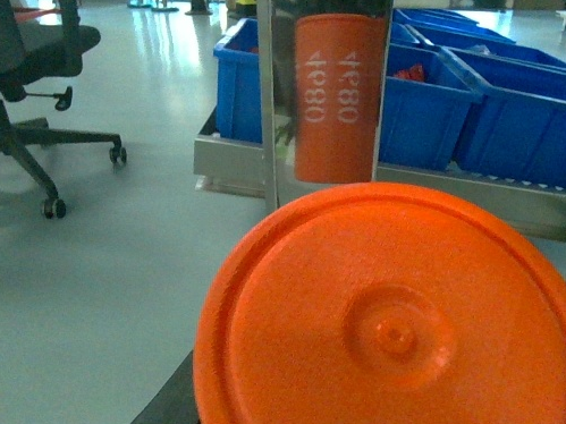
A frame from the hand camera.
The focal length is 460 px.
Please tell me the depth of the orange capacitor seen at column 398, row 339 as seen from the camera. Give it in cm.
6.1 cm
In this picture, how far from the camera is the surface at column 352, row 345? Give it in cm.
6.1 cm
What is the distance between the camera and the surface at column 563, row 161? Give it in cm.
86.1 cm
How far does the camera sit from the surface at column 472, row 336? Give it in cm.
6.1 cm
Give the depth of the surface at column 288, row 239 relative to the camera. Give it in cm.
6.5 cm
